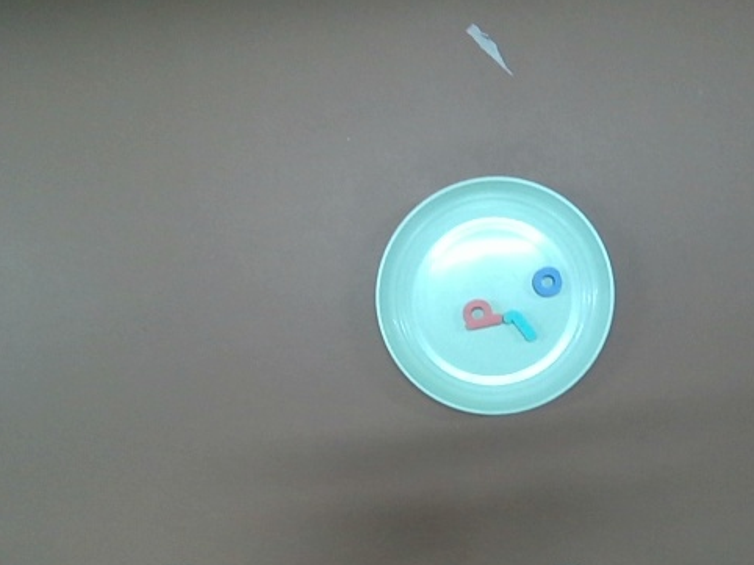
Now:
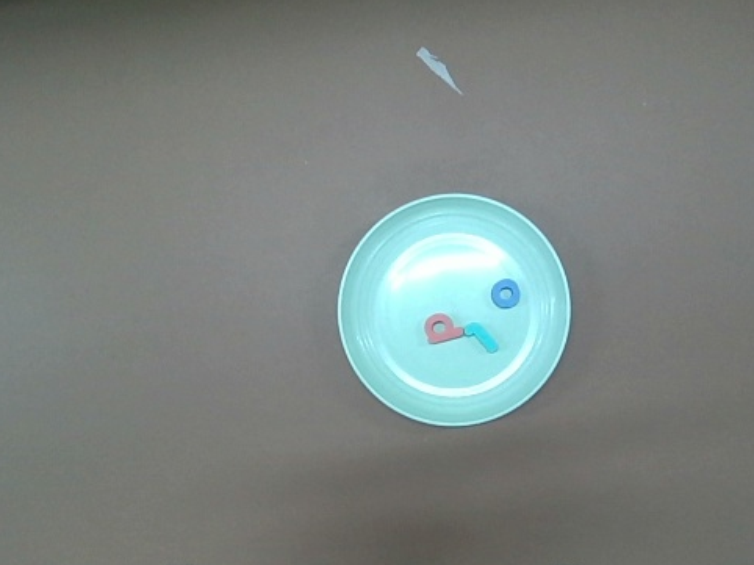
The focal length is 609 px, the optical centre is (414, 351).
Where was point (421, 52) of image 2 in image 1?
[472, 29]
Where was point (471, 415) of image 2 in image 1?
[507, 404]
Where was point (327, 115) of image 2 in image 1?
[372, 90]
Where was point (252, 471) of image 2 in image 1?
[281, 451]
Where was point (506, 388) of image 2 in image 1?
[543, 378]
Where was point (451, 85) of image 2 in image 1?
[501, 64]
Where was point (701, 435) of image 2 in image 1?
[739, 435]
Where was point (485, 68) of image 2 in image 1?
[537, 48]
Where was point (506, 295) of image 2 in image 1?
[547, 283]
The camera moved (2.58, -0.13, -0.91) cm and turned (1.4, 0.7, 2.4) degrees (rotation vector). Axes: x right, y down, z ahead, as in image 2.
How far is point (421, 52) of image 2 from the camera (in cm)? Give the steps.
Same point in image 1: (472, 29)
Lens distortion: small
Corrected for the turn = (472, 29) rotated by (-1.4, -0.7, -2.4) degrees = (451, 46)
Shift in x = 451 - 421 = 30 px
Pixels from centre = 451 - 414 = 37 px
Depth = (focal length × move right - pixels from centre × move ahead) / shift = (609 × 2.58 - 37 × (-0.91)) / 30 = (1571.22 - (-33.67)) / 30 = 1604.89 / 30 = 53.5 cm
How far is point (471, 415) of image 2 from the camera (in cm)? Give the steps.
Same point in image 1: (507, 404)
Lens distortion: small
Corrected for the turn = (507, 404) rotated by (-1.4, -0.7, -2.4) degrees = (502, 415)
Shift in x = 502 - 471 = 31 px
Pixels from centre = 502 - 414 = 88 px
Depth = (focal length × move right - pixels from centre × move ahead) / shift = (609 × 2.58 - 88 × (-0.91)) / 31 = (1571.22 - (-80.08)) / 31 = 1651.3 / 31 = 53.3 cm
